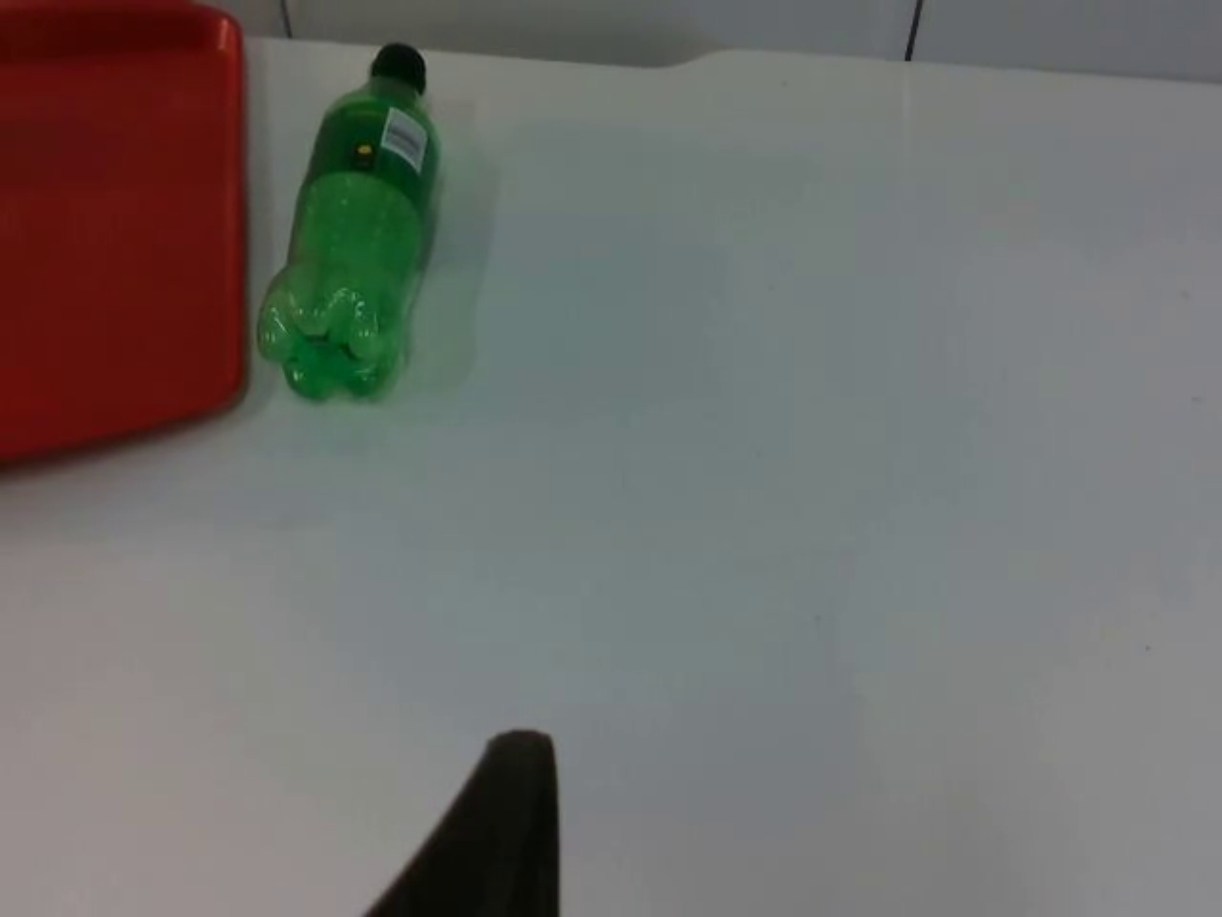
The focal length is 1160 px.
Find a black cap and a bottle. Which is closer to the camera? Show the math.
Black cap: at (396, 62), depth ≈ 63.1 cm
Bottle: at (333, 316), depth ≈ 49.1 cm
Depths: 49.1 < 63.1
Answer: bottle
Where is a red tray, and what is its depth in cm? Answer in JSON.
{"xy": [121, 96], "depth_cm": 68.0}
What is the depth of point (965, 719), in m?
0.420
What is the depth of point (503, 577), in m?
0.461
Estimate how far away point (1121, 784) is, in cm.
40.5
